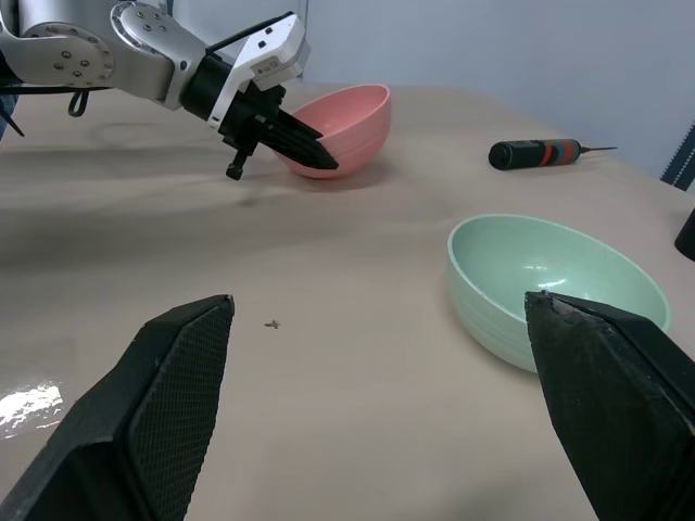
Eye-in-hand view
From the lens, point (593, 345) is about 7 cm away.
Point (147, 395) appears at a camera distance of 6 cm.
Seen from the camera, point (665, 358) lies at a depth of 6 cm.
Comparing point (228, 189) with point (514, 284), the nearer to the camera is point (514, 284).
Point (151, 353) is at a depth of 7 cm.
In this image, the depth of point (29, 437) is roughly 19 cm.
